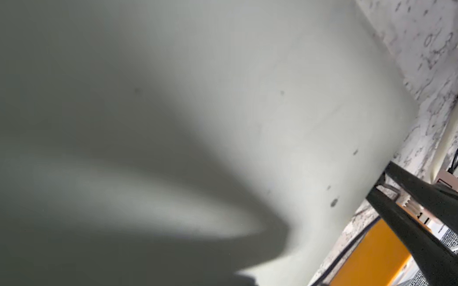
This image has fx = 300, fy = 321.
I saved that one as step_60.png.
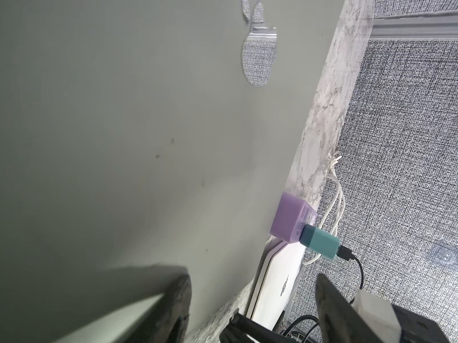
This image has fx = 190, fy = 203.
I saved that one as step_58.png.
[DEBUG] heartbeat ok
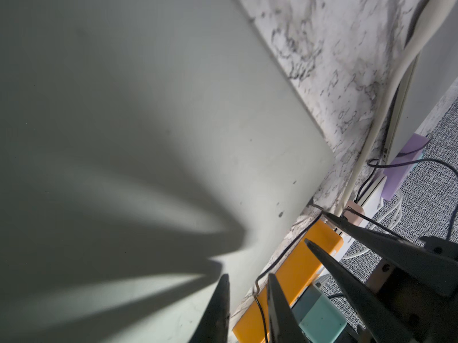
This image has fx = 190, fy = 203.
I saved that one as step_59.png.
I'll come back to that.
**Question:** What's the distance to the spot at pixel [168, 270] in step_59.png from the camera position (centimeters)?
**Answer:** around 7.1 cm

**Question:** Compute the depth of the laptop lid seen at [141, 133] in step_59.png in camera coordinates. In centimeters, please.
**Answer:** around 4.4 cm

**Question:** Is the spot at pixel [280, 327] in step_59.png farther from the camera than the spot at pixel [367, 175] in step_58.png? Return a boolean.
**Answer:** false

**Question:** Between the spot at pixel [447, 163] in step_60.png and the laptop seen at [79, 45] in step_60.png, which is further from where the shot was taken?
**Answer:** the spot at pixel [447, 163] in step_60.png

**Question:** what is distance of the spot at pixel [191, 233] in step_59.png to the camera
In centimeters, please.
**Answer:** around 6.9 cm

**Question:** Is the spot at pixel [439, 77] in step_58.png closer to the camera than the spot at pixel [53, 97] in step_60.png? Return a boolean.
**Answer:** false

